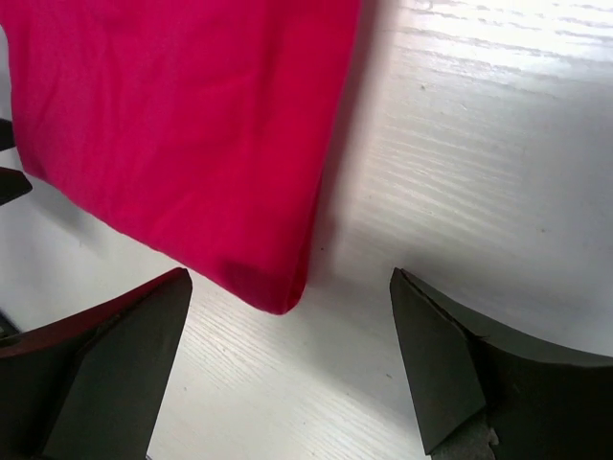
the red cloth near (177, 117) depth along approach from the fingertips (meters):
0.074
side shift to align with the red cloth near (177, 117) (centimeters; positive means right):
-5.6
